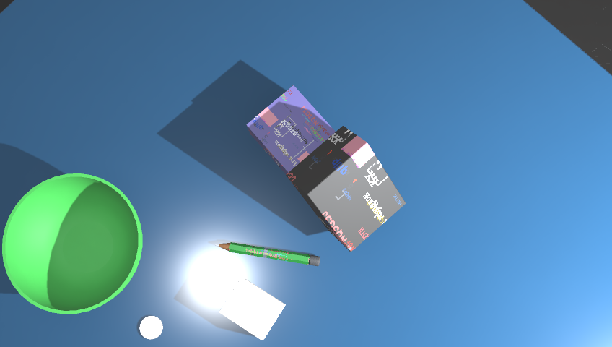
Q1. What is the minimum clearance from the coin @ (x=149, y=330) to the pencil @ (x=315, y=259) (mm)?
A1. 89

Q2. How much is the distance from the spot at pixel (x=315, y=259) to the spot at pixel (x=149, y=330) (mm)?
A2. 174

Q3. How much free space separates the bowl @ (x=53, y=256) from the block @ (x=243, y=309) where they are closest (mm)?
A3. 86

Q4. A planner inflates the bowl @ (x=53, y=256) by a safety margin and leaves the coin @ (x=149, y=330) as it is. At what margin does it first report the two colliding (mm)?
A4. 41

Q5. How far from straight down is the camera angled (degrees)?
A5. 10

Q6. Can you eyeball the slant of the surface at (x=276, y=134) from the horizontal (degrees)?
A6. 0

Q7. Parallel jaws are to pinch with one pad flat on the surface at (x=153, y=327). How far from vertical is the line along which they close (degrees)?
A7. 0

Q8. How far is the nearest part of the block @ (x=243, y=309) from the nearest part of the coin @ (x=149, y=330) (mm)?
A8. 60

